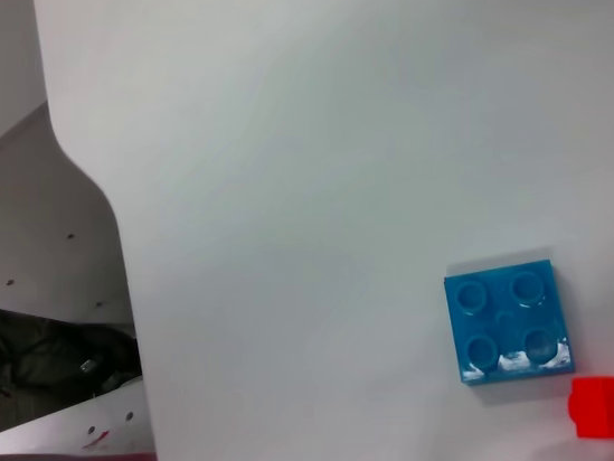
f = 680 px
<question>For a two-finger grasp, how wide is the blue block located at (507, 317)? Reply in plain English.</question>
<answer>The blue block located at (507, 317) is approximately 31 mm in width.</answer>
